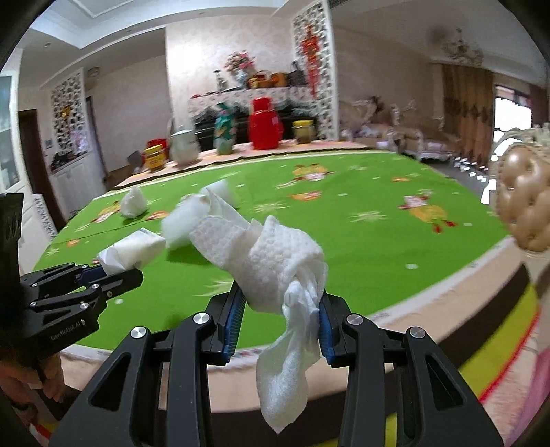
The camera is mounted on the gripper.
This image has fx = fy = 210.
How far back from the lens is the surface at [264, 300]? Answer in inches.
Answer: 3.9
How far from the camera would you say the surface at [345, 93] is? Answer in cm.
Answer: 287.4
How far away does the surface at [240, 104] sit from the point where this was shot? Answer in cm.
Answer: 224.6
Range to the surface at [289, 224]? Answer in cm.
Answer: 35.2
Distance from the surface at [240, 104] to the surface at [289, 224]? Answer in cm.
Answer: 245.3
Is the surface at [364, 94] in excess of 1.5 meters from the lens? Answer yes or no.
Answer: yes
